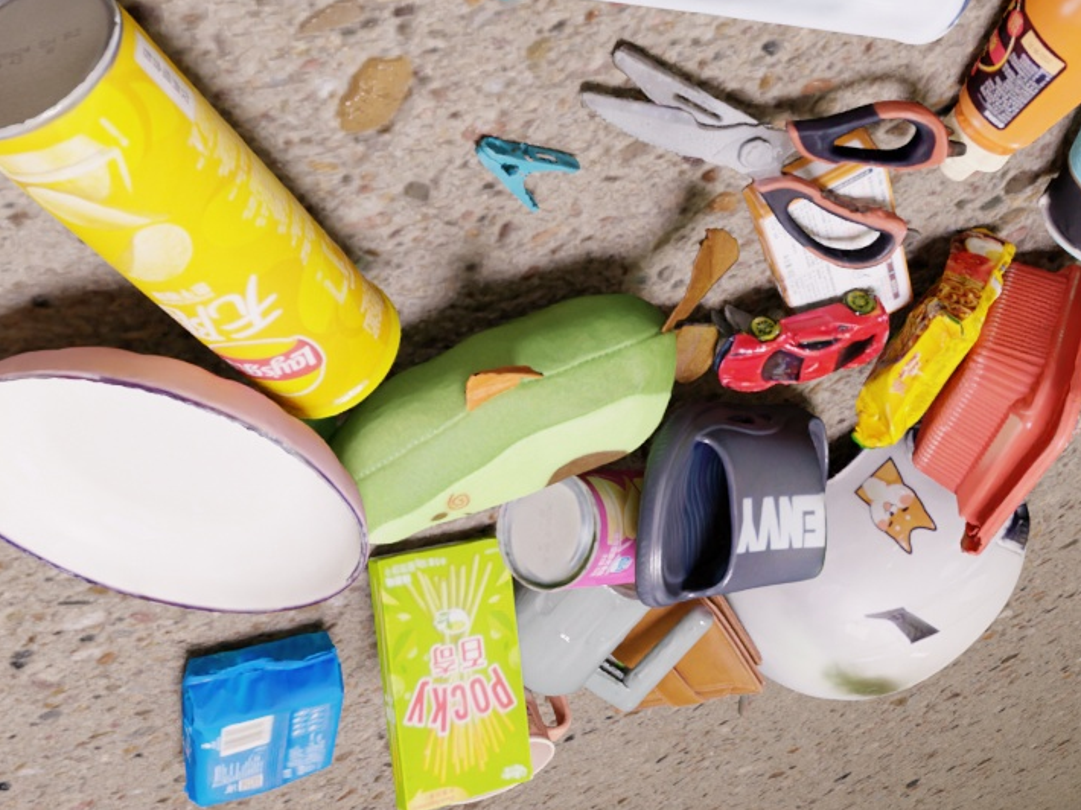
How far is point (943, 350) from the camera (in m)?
0.852
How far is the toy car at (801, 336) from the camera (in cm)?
80.9
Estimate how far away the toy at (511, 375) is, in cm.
71.6
